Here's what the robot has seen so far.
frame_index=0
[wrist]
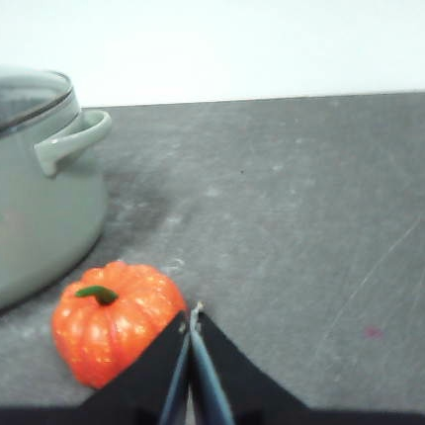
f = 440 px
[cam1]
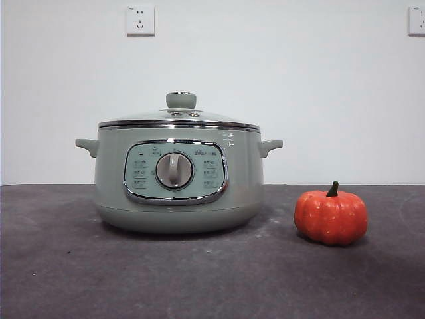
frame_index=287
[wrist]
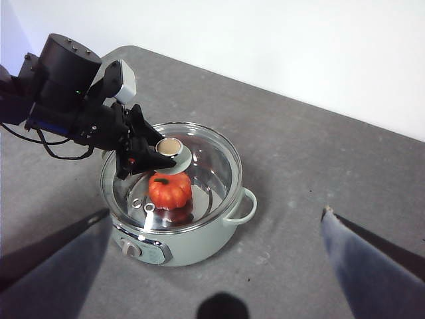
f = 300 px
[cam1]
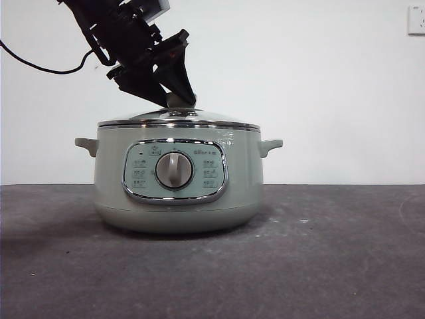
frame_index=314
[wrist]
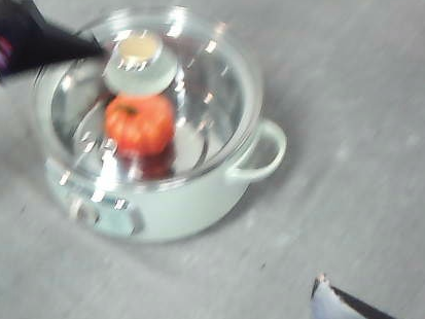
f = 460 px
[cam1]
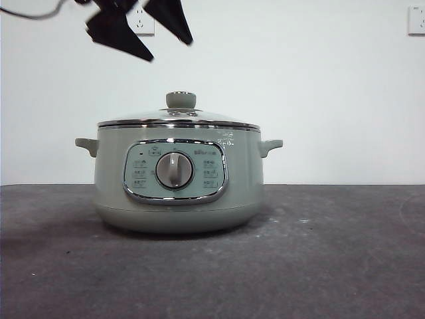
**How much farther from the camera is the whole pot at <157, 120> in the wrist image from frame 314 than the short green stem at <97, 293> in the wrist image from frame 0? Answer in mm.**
242 mm

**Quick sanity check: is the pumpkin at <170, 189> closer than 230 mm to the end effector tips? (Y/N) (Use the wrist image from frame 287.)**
N

